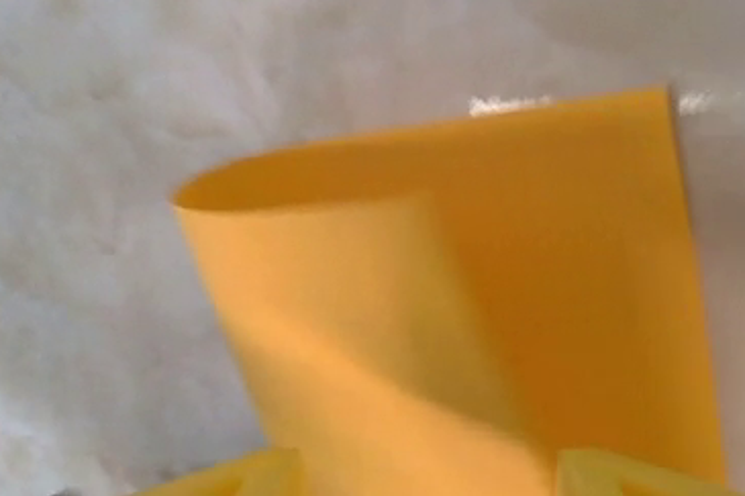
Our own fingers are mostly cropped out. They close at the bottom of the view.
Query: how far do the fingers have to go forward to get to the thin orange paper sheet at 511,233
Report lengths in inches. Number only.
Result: 1.8
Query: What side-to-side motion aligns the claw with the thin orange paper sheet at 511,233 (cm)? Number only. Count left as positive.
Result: -1.3
